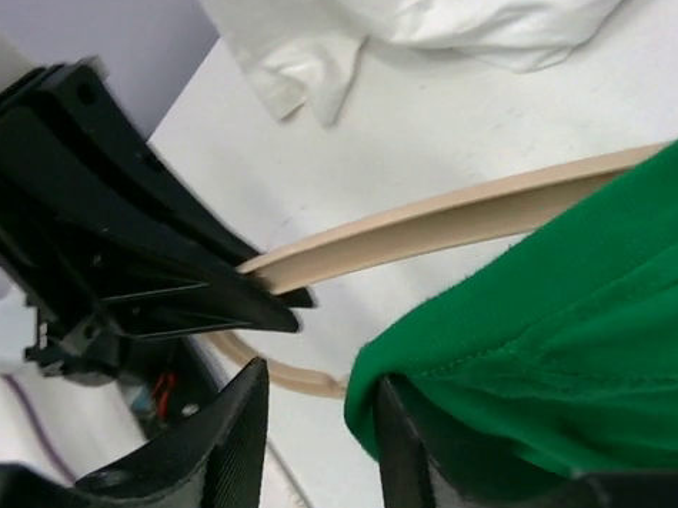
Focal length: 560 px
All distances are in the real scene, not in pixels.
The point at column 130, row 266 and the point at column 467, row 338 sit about 5.5 inches from each other.
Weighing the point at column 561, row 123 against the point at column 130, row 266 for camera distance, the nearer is the point at column 130, row 266.
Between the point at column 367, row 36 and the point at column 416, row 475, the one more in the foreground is the point at column 416, row 475.
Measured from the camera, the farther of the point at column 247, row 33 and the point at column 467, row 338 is the point at column 247, row 33.
